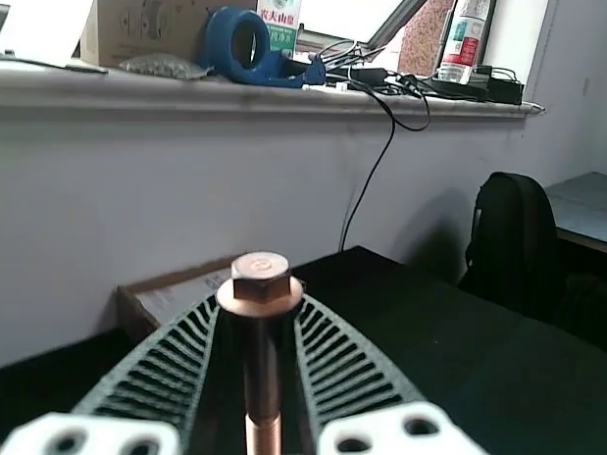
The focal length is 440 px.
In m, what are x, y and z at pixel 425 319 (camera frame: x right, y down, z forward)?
(0.183, 0.138, 0.681)

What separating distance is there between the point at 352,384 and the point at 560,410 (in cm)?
55.2

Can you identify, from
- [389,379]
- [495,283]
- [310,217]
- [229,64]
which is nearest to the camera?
[389,379]

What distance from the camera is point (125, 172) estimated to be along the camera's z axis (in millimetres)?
456

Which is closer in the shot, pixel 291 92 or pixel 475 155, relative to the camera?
pixel 291 92

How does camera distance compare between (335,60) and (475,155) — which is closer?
(335,60)

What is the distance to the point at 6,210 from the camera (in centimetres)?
38.8

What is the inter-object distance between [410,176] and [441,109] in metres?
0.148

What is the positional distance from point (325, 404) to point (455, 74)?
112.4cm

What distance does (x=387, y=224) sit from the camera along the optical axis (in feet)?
3.119

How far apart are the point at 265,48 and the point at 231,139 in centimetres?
11.2

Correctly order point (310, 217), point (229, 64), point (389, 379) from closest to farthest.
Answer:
point (389, 379), point (229, 64), point (310, 217)

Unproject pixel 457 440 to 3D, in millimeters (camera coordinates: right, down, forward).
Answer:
(24, 34, 72)

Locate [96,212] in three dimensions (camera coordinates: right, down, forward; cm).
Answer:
(-21.1, -1.6, 45.2)

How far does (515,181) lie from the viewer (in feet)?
3.481

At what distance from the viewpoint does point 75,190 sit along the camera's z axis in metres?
0.426

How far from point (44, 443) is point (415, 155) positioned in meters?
0.928

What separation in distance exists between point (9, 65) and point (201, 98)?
178 mm

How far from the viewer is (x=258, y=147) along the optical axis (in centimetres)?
58.0

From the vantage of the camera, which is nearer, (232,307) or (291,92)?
(232,307)

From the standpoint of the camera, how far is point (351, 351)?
9.7 cm

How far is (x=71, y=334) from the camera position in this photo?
0.478m

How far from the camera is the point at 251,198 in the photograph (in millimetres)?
612
